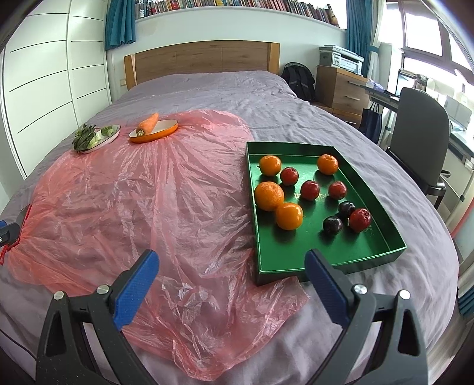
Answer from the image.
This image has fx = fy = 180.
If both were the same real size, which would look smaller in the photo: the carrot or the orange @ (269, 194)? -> the carrot
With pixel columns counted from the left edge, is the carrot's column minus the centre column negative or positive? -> negative
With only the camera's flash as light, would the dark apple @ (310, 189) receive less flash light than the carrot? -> no
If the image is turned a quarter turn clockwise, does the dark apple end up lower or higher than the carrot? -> lower
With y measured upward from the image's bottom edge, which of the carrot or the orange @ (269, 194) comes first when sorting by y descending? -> the carrot
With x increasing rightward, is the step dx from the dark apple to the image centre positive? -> no
